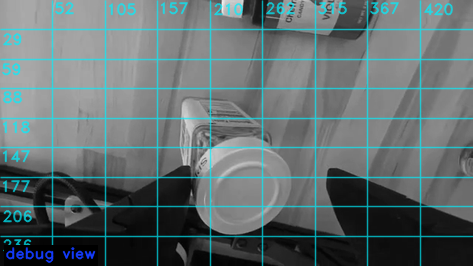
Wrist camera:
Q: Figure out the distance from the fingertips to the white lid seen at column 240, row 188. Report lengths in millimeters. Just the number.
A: 18
